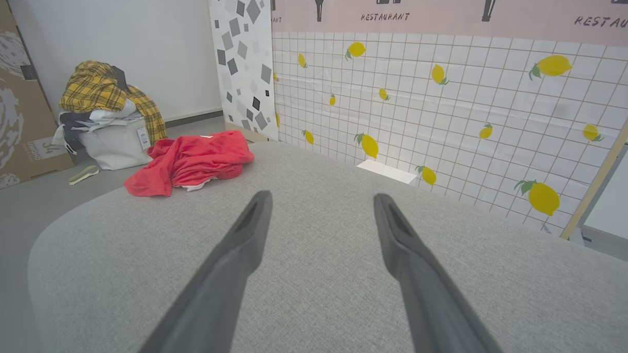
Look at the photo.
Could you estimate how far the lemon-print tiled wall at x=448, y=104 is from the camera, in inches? 31.7 in
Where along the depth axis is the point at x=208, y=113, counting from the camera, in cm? 205.4 cm
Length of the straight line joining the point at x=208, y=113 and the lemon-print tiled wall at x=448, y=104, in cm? 180.1 cm
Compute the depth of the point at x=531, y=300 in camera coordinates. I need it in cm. 25.4 cm
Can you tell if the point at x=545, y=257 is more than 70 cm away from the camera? no
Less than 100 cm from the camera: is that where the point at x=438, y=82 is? yes
